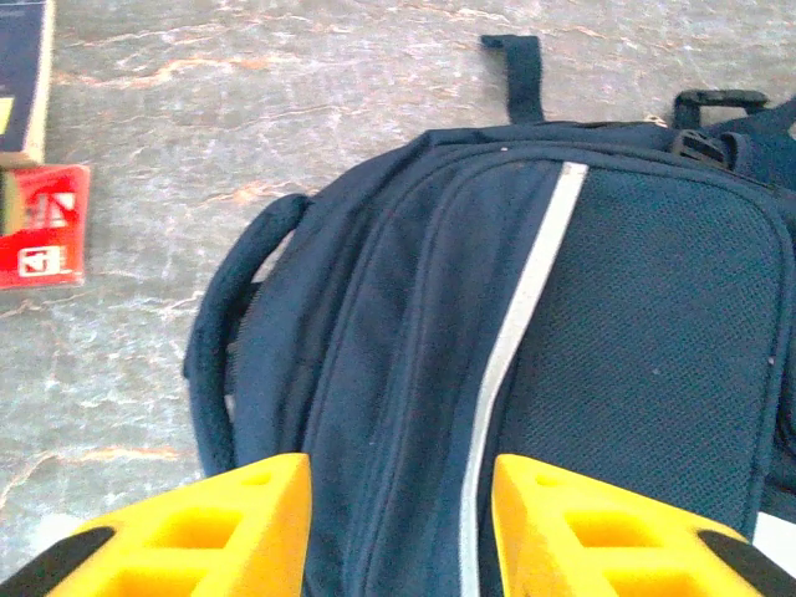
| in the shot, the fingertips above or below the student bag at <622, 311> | Below. |
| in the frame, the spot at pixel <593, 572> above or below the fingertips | Below. |
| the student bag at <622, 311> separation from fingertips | 0.142 meters. |
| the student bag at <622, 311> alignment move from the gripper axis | Right: 0.090 meters / down: 0.021 meters. |
